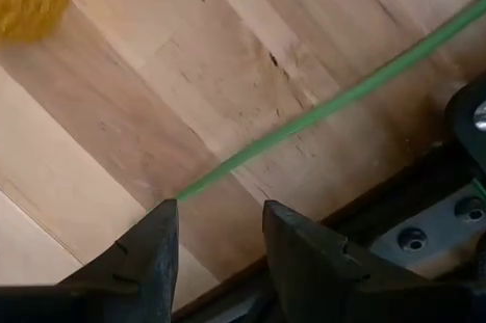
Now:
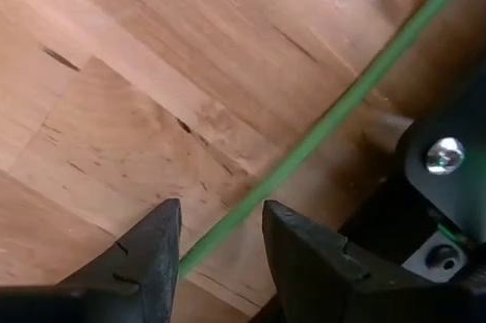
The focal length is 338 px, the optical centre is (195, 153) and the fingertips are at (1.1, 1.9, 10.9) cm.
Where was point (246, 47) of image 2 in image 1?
[338, 2]
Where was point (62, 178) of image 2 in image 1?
[173, 83]
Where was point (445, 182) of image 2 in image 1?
out of view
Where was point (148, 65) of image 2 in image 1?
[257, 6]
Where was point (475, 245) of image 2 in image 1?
out of view
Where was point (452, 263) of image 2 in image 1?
[479, 214]
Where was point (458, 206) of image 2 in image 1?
out of view
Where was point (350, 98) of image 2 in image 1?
[413, 53]
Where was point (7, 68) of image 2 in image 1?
out of view
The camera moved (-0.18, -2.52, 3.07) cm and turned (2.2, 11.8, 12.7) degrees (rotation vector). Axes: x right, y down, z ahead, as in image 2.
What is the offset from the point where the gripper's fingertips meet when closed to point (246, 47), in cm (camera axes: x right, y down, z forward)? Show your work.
Match in image 1: (338, 2)
Lens distortion: small
With the camera's turn undone = (338, 2) rotated by (-2.2, -11.8, -12.7) degrees = (228, 6)
Disparity in y = 6 - 47 = -41 px
Pixels from centre = 6 - 153 = -147 px
Depth = (focal length * move down - pixels from centre * move ahead) / disparity = (338 * (-2.52) - (-147) * 3.07) / (-41) = (-851.76 - (-451.29)) / (-41) = -400.47 / (-41) = 9.8 cm
Right of the camera = (x - centre x) * depth / focal length = (246 - 195) * 9.8 / 338 = 1.5 cm
Down from the camera = (y - centre y) * depth / focal length = (47 - 153) * 9.8 / 338 = -3.1 cm
Offset = (right, down, depth) - fingertips = (1.5, -3.1, 9.8) - (1.1, 1.9, 10.9) = (0.4, -5.0, -1.1) cm
Between the fingers? no
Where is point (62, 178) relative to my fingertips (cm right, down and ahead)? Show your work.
Match in image 1: (173, 83)
Lens distortion: small
With the camera's turn undone = (173, 83) rotated by (-2.2, -11.8, -12.7) degrees = (88, 108)
Disparity in y = 108 - 178 = -70 px
Pixels from centre = 108 - 153 = -45 px
Depth = (focal length * move down - pixels from centre * move ahead) / disparity = (338 * (-2.52) - (-45) * 3.07) / (-70) = (-851.76 - (-138.15)) / (-70) = -713.61 / (-70) = 10.2 cm
Right of the camera = (x - centre x) * depth / focal length = (62 - 195) * 10.2 / 338 = -4.0 cm
Down from the camera = (y - centre y) * depth / focal length = (178 - 153) * 10.2 / 338 = 0.8 cm
Offset = (right, down, depth) - fingertips = (-4.0, 0.8, 10.2) - (1.1, 1.9, 10.9) = (-5.1, -1.1, -0.7) cm
Between the fingers? no
